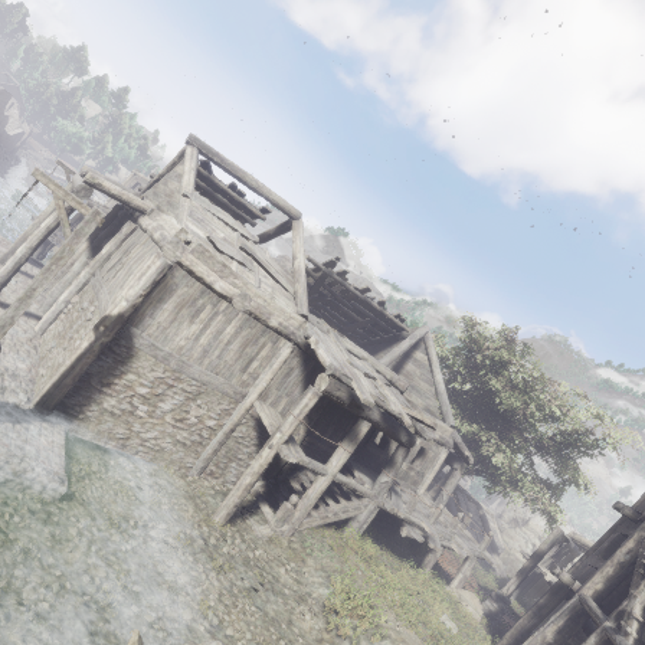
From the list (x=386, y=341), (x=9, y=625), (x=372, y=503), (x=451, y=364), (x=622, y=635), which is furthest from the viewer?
(x=451, y=364)

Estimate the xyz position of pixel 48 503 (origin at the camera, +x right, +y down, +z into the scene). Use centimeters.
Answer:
(-583, 382, 931)

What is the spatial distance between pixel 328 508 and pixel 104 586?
7.80 m

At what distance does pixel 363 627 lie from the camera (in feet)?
37.7

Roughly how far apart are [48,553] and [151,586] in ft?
6.99

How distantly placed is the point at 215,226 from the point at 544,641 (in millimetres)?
14693

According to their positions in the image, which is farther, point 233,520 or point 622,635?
point 233,520

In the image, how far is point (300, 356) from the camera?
1489 centimetres

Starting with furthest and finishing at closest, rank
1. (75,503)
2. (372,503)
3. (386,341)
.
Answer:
1. (386,341)
2. (372,503)
3. (75,503)

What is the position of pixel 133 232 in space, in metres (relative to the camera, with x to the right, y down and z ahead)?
(-6.61, -3.14, 15.24)

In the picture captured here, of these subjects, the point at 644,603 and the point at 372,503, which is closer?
the point at 644,603

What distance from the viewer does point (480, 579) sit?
1096 inches

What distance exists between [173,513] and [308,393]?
15.5 ft

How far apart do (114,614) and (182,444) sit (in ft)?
20.1

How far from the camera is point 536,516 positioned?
164 ft

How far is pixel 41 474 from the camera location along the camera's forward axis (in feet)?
30.4

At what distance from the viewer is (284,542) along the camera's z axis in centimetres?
1372

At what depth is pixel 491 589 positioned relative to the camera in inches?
1077

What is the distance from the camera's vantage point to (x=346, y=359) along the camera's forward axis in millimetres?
14291

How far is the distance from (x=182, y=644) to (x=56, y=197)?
8.54 meters

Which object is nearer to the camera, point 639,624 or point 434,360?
point 639,624

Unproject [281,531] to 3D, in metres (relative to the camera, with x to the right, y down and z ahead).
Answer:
(-1.28, 6.11, 13.71)

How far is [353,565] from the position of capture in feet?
45.1
